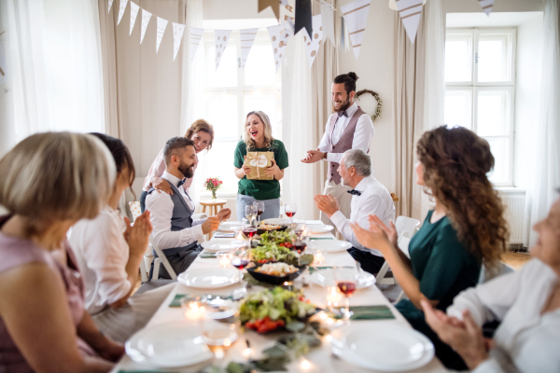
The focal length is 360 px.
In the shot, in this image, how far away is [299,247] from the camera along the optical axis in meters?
1.66

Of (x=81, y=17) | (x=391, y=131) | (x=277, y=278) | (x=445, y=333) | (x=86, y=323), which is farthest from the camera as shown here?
(x=391, y=131)

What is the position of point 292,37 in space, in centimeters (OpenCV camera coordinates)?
(16, -195, 474)

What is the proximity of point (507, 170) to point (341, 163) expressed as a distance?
13.0ft

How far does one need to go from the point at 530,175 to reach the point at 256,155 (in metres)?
3.92

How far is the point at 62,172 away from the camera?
883mm

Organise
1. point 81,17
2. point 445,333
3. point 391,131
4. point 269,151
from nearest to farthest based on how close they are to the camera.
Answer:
point 445,333
point 269,151
point 81,17
point 391,131

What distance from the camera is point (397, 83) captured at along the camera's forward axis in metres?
4.73

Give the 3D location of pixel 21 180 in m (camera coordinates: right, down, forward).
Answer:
(-0.62, -0.01, 0.87)

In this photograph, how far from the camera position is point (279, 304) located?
3.56ft

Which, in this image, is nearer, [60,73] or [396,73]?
[60,73]

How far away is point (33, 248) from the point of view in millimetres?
870

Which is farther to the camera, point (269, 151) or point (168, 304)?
point (269, 151)

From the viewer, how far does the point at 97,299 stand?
148cm

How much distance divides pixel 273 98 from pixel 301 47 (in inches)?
35.4

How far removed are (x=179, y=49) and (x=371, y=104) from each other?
2.63 metres

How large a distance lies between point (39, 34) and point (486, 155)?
362cm

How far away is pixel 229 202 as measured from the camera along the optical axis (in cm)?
509

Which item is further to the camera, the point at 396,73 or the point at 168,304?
the point at 396,73

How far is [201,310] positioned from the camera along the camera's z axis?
1.21 m

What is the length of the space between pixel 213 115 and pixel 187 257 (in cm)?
331

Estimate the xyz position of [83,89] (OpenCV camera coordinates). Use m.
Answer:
(-2.20, -1.08, 4.07)

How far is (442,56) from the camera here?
4.62 metres
